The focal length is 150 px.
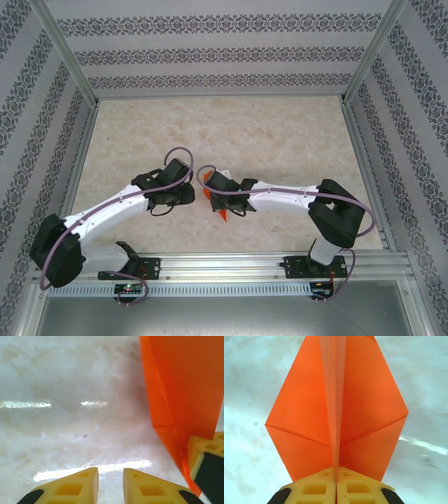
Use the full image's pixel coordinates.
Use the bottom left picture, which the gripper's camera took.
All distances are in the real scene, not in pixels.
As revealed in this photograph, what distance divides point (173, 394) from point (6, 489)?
0.201 metres

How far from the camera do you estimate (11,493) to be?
157mm

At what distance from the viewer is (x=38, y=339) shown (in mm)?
147

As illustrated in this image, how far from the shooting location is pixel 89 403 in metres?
0.169

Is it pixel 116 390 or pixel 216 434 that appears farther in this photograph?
pixel 116 390

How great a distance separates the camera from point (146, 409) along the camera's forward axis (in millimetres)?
189

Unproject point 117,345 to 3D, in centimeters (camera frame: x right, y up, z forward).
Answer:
(0.6, 8.5, 17.0)

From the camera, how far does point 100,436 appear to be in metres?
0.177

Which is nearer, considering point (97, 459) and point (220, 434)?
point (220, 434)

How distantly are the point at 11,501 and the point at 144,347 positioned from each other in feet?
0.708

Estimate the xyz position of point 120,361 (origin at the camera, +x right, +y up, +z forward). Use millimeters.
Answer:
(10, 68, 173)

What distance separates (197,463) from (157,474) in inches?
3.60

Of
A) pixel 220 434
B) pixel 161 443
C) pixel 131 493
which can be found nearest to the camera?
pixel 131 493

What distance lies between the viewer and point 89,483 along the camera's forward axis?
70 millimetres

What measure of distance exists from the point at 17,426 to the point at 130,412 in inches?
4.90

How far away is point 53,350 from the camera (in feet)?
0.499

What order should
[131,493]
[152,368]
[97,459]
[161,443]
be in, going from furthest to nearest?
1. [161,443]
2. [97,459]
3. [152,368]
4. [131,493]

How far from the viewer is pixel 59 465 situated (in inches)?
6.60

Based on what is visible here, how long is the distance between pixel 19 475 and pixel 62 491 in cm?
11.8

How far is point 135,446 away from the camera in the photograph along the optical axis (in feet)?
0.626

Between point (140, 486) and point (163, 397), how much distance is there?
4.42 inches

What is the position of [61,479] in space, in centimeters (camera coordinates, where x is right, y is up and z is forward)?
(-2.5, -2.9, 7.2)

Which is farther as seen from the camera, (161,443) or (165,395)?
(161,443)
